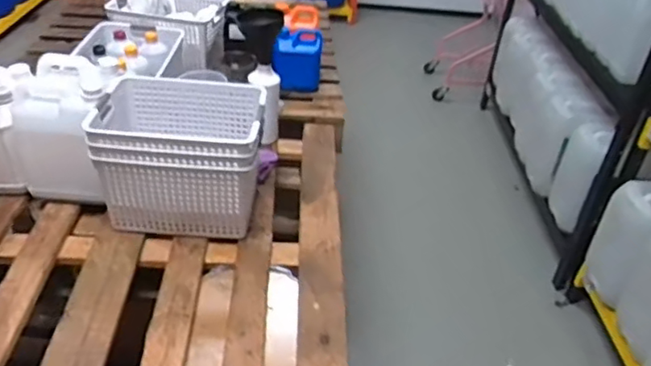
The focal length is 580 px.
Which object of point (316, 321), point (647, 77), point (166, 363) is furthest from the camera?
point (647, 77)

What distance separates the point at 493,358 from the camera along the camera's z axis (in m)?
2.056

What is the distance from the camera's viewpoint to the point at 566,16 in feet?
8.008

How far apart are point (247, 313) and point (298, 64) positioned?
38.88 inches

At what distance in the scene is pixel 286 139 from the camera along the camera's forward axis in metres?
1.771

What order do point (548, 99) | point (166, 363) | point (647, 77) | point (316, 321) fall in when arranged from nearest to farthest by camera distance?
point (166, 363) < point (316, 321) < point (647, 77) < point (548, 99)

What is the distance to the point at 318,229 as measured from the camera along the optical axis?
4.558ft

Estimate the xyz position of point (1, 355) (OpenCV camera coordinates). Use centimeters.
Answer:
(-59.2, 31.6, 105.3)

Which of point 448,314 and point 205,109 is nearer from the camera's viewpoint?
point 205,109

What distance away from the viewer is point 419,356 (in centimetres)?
213.2

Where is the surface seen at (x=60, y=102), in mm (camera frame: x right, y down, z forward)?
(-581, -176, 1262)

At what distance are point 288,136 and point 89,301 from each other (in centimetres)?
84.4

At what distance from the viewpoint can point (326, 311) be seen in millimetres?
1179

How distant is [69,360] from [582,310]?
1.735 m

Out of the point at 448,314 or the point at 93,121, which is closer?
the point at 93,121

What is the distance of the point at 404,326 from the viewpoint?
2.240 m

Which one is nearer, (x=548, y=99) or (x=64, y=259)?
(x=64, y=259)

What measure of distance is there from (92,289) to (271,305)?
0.362m

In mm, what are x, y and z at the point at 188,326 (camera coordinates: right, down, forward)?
(-269, 284, 1136)

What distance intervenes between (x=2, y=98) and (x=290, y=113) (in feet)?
2.697

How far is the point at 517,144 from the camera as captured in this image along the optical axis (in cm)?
278.8

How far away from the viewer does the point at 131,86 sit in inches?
54.58

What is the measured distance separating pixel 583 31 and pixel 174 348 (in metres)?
1.966
